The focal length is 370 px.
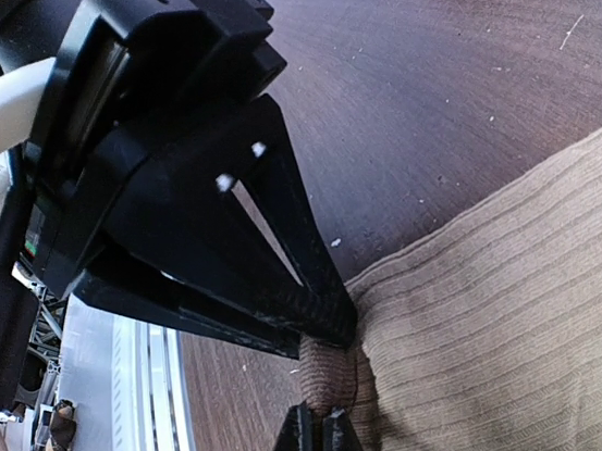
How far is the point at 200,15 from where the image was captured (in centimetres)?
6.1

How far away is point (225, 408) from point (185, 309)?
0.279 feet

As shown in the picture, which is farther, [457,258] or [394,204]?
[394,204]

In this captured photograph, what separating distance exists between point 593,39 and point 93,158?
14.2 cm

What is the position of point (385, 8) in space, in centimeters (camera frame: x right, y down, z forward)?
(4.7, -12.2, 17.9)

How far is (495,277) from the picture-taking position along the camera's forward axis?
8.6 cm

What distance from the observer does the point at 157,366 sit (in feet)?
0.74

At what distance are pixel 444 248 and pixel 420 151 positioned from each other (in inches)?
1.55

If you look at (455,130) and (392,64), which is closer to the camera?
(455,130)

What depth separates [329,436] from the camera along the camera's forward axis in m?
0.08

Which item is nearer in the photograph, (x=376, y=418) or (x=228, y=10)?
(x=228, y=10)

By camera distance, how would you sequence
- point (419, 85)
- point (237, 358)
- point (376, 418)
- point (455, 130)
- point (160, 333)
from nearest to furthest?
point (376, 418) < point (455, 130) < point (419, 85) < point (237, 358) < point (160, 333)

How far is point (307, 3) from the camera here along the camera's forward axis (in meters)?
0.28

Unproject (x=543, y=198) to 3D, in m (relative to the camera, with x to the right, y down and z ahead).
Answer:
(0.064, -0.007, 0.083)

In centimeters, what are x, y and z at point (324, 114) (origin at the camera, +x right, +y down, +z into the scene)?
(1.2, -5.6, 18.2)

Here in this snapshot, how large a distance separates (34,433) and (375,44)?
3.151ft

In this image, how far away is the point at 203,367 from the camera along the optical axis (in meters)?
0.18

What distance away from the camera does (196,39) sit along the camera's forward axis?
67 mm

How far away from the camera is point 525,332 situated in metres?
0.07

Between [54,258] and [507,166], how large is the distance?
128 mm

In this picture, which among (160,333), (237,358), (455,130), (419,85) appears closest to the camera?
(455,130)

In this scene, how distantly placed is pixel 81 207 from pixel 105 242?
18mm

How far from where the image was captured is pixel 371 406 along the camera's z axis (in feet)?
0.32
